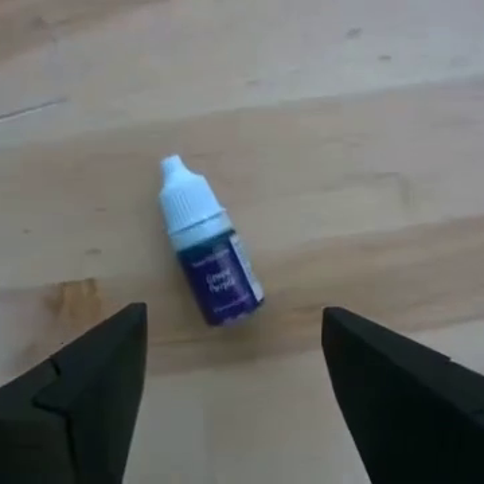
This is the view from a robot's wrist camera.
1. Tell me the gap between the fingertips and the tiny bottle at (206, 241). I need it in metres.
0.023 m
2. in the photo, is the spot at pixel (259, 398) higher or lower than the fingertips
lower
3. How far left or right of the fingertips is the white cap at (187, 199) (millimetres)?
left by 13 mm
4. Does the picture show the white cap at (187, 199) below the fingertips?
no
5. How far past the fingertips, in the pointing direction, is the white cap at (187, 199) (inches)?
0.8 in
